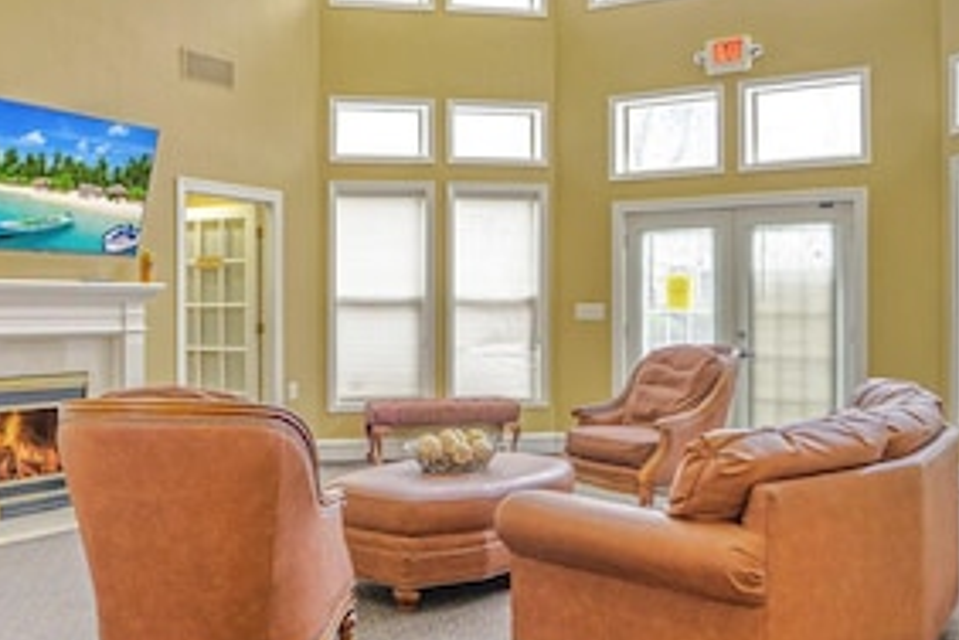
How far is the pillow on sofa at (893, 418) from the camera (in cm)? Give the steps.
Edges: (866, 380), (923, 448)
True size ≈ 30.7 cm
Size in the image = √((923 - 866)² + (448 - 380)²) = 89 px
Focal length ≈ 1010 px
Depth = focal length · true size / size in the image = 1010 · 30.7 / 89 = 348.4 cm
